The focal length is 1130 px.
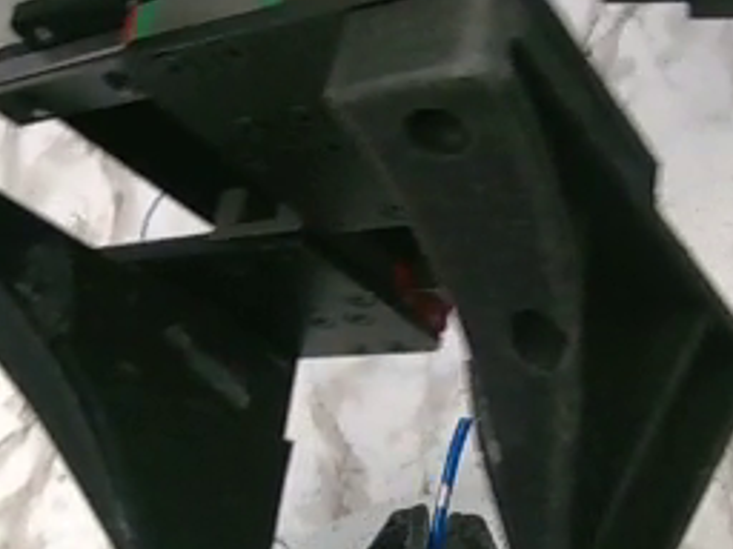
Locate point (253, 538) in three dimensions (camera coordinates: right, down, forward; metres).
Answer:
(-0.023, 0.054, 0.229)

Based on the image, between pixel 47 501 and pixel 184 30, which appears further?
pixel 47 501

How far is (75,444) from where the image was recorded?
20.4 centimetres

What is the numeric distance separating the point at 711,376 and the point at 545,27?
0.079 meters

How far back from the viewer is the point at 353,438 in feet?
1.911

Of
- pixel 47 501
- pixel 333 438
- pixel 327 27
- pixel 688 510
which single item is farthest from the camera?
pixel 47 501

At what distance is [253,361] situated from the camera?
23.7 centimetres

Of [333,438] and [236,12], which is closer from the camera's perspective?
[236,12]

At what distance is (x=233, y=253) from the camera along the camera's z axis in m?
0.206

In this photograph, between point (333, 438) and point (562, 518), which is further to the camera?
point (333, 438)

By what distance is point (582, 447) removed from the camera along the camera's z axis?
161 mm

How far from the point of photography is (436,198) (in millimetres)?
137

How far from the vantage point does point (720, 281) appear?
1.791ft

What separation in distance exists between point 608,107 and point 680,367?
0.053 metres

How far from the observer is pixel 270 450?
0.778 feet

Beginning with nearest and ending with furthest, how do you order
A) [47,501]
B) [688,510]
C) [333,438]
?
1. [688,510]
2. [333,438]
3. [47,501]

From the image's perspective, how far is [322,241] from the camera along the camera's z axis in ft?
0.654

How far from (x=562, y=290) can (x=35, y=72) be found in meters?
0.087

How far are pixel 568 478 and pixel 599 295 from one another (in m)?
0.028

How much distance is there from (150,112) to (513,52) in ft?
0.277

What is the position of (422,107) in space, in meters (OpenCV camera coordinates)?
(0.006, -0.018, 0.127)

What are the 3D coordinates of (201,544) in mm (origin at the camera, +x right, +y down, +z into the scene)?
(-31, 52, 216)
